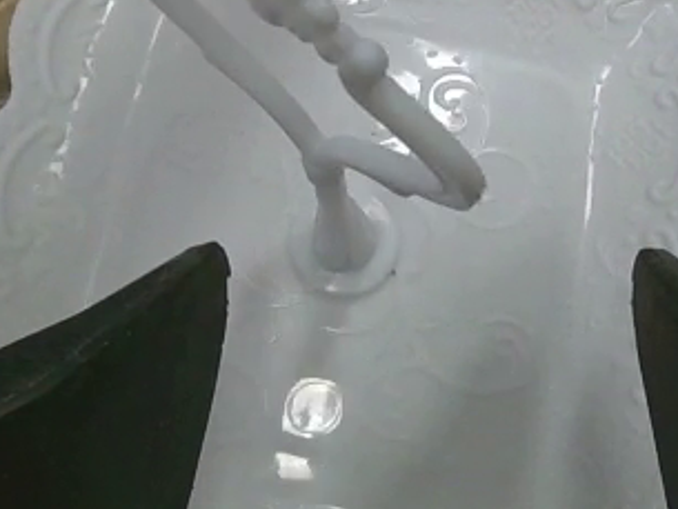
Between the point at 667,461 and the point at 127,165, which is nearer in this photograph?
the point at 667,461

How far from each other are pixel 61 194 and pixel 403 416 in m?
0.078

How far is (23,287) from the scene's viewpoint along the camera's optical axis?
0.174 metres

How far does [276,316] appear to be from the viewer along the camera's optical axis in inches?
7.12

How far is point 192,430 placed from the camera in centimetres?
14.0

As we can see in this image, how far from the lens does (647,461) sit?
0.531 ft

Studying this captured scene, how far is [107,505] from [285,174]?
8.9 centimetres

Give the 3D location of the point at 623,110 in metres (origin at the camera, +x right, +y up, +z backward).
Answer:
(0.061, 0.031, -0.178)

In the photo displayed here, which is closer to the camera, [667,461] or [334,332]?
[667,461]

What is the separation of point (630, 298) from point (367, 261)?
0.054 meters

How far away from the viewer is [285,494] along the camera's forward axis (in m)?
0.171

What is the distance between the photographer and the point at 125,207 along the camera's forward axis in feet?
0.589

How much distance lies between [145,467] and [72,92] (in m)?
0.088

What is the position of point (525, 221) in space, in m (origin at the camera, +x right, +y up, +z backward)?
(0.039, 0.007, -0.178)

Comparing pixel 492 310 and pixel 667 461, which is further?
pixel 492 310

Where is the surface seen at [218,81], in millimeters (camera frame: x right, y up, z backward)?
(-25, 36, -184)

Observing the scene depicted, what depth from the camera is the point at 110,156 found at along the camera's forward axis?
17.9cm

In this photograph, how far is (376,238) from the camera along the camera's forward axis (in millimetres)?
182

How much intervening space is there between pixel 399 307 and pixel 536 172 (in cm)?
4.0

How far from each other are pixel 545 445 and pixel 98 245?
0.094m

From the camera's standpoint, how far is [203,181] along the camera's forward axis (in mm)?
183
